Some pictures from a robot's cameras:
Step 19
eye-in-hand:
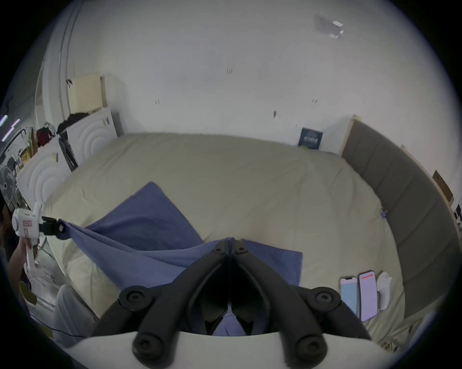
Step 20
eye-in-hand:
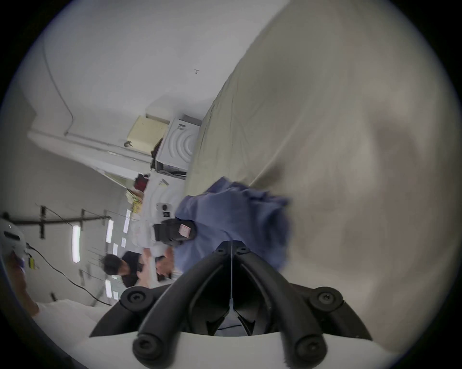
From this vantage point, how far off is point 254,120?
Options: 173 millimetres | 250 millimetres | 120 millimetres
250 millimetres
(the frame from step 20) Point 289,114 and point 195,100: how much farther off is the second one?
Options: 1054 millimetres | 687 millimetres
1054 millimetres
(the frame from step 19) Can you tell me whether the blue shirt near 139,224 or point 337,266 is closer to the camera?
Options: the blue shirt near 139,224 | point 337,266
point 337,266
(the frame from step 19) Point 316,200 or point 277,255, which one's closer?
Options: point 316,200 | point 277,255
point 277,255
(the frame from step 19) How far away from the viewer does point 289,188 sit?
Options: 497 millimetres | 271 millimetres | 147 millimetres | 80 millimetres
497 millimetres
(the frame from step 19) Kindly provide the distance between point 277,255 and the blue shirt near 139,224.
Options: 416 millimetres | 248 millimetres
416 millimetres
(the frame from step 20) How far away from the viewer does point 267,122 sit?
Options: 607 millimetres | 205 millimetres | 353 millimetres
205 millimetres
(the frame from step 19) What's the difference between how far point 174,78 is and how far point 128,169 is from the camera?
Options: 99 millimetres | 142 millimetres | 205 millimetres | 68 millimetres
205 millimetres
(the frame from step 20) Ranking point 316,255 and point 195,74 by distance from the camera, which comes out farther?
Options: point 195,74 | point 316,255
point 195,74
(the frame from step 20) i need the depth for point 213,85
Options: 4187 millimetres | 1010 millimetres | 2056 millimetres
1010 millimetres
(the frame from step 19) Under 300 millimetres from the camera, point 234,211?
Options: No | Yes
No
